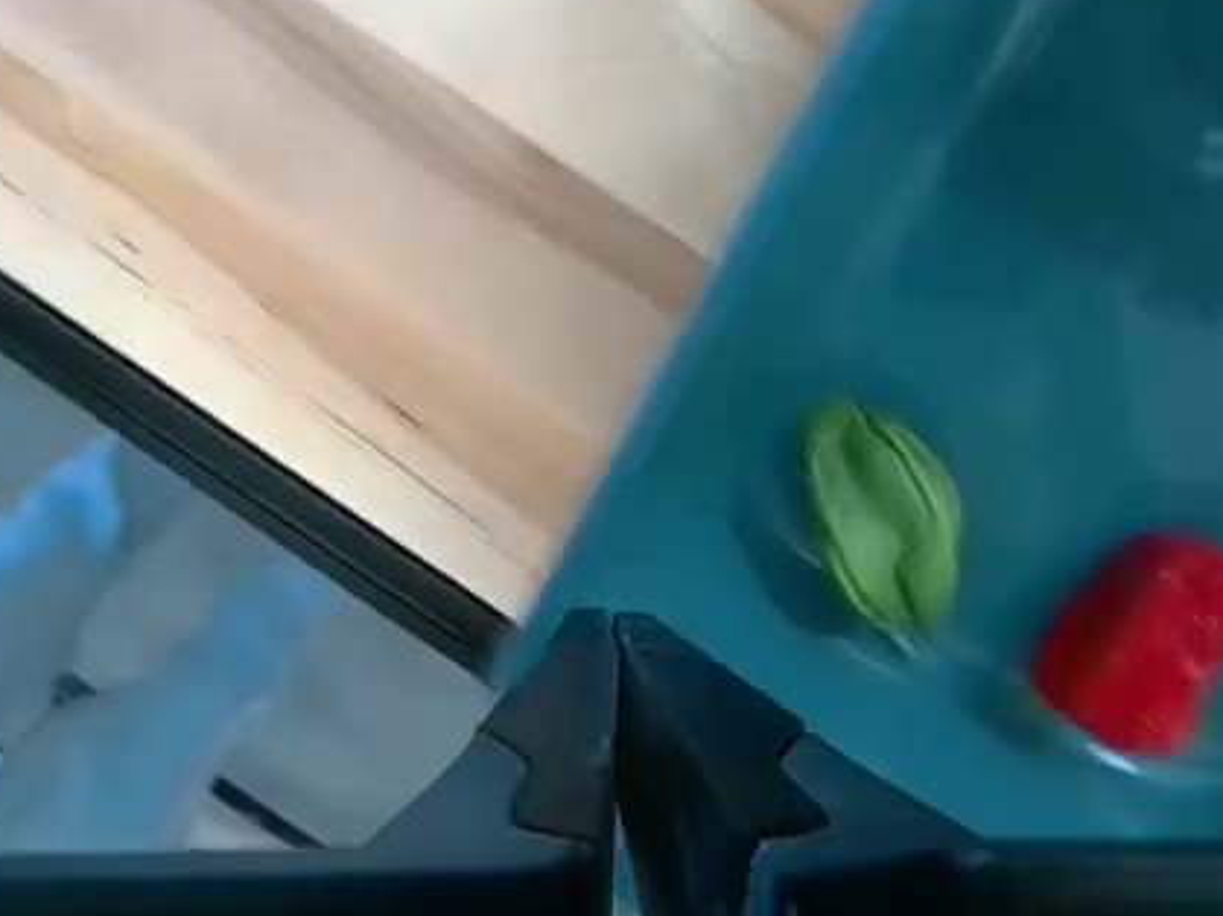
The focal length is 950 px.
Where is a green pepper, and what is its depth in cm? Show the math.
Position in the image: (882, 491)
Opposite edges: (869, 408), (905, 624)
Size in the image = √((905 - 869)² + (624 - 408)²) = 219 px
Physical size ≈ 4.0 cm
Distance = focal length · physical size / size in the image = 950 · 4.0 / 219 = 17.4 cm
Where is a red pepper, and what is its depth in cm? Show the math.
Position in the image: (1154, 628)
Opposite edges: (1090, 732), (1212, 546)
Size in the image = √((1212 - 1090)² + (732 - 546)²) = 222 px
Physical size ≈ 3.7 cm
Distance = focal length · physical size / size in the image = 950 · 3.7 / 222 = 15.8 cm
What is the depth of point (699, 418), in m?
0.175
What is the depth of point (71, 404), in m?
0.232
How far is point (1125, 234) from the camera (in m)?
0.140
